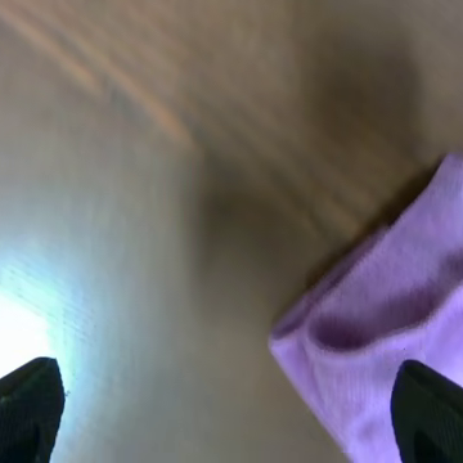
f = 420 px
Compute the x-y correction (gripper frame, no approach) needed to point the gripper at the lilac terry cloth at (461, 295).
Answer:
Right 11.1 centimetres; down 3.9 centimetres
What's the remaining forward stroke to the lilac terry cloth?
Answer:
9.0 centimetres
